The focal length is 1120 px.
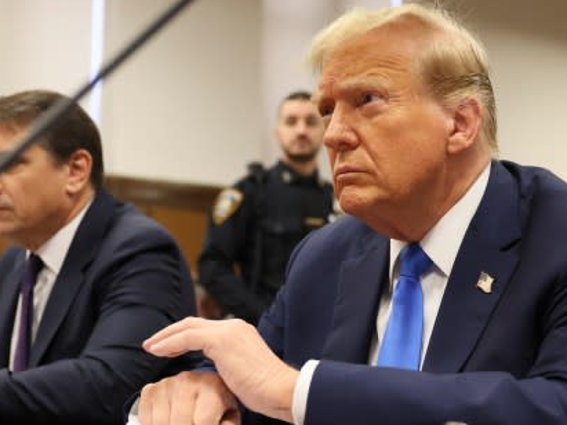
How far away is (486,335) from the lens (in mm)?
1480

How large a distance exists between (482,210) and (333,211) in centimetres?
349

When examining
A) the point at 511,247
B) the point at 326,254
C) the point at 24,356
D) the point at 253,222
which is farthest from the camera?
the point at 253,222

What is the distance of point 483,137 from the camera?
175cm

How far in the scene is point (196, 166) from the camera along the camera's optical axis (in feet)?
23.2

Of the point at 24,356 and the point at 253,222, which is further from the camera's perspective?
the point at 253,222

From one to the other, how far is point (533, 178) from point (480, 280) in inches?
9.4

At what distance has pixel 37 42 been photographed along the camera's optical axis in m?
6.65

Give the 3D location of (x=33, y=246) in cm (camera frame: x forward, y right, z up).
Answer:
(250, -55, -7)

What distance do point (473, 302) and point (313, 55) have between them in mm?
533

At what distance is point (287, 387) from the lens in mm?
1250

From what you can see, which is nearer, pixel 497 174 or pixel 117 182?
pixel 497 174

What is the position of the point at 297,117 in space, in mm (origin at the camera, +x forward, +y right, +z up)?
(5031, 63, 427)

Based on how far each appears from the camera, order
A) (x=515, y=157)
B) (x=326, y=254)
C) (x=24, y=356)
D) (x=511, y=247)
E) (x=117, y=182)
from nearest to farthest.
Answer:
(x=511, y=247), (x=326, y=254), (x=24, y=356), (x=117, y=182), (x=515, y=157)

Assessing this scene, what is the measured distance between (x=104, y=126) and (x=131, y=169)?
0.31 m

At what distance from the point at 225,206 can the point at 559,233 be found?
139 inches

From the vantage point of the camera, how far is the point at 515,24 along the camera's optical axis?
861cm

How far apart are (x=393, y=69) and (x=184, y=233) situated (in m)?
5.27

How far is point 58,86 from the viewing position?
662 cm

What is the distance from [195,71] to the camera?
7.07m

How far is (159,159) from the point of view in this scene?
694cm

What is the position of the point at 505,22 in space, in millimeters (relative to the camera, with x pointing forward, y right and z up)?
(8536, 1714, 1464)

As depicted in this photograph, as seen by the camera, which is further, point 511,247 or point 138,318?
point 138,318
